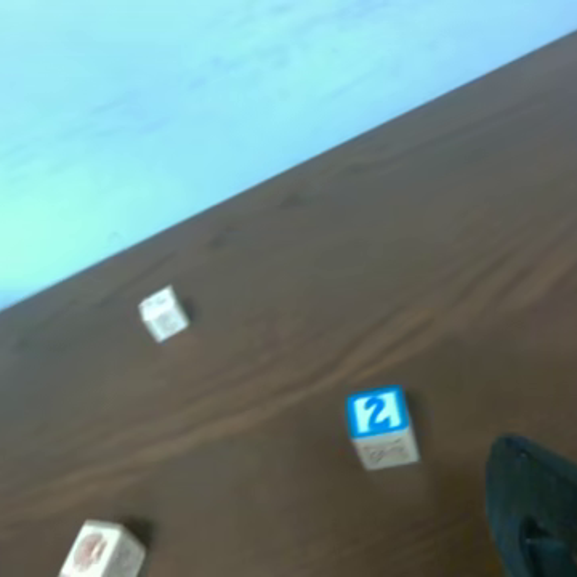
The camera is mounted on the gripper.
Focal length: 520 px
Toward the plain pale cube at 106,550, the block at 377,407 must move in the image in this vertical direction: down.
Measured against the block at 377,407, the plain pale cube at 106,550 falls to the left in the image.
